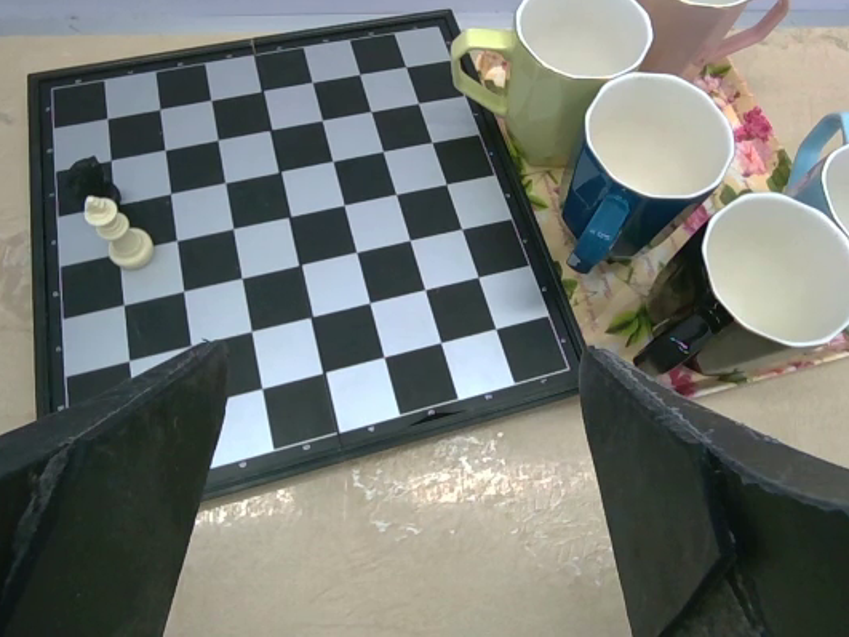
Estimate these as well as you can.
- On a slide of this picture viewed from its printed side, which way from the yellow-green cup @ (x=563, y=53) is the black cup @ (x=771, y=277), left or right?
= right
- Seen from the wrist camera, if a straight sideways move brings the gripper against the black cup @ (x=771, y=277), which side of the black cup @ (x=771, y=277), left or right, gets touched?
= left
- Which side of the frame should the arm head for if it wants to avoid the yellow-green cup @ (x=563, y=53): right or left?
= left
- After turning the picture upside down, would the dark blue cup @ (x=651, y=149) end up nearer the top edge than the black cup @ (x=771, y=277)?
= no
- For a person standing where the camera is and facing the same way, which hand, right or left, is farther from the dark blue cup @ (x=651, y=149)?
= left
- If you slide a sheet of paper down over the printed photo from its top edge, which of the black cup @ (x=771, y=277) or the dark blue cup @ (x=651, y=149) gets hidden first?
= the dark blue cup
